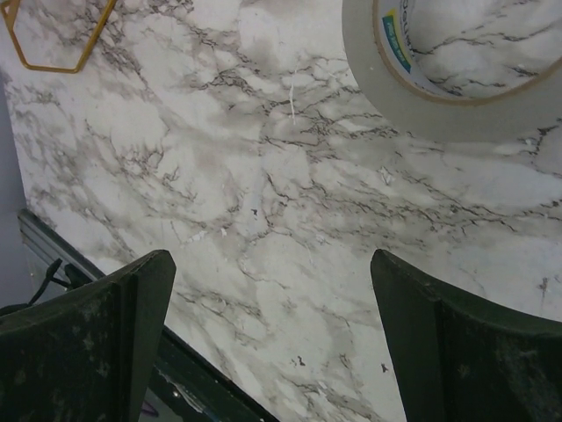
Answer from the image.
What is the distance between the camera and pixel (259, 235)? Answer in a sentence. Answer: I'd say 11.3 inches.
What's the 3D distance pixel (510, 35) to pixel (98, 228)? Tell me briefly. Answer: Somewhere around 19.1 inches.
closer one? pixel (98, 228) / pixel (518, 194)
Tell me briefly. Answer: Should be pixel (518, 194).
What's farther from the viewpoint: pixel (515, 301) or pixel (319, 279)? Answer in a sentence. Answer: I'd go with pixel (319, 279).
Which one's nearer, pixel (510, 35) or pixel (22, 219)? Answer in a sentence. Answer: Pixel (510, 35) sits closer.
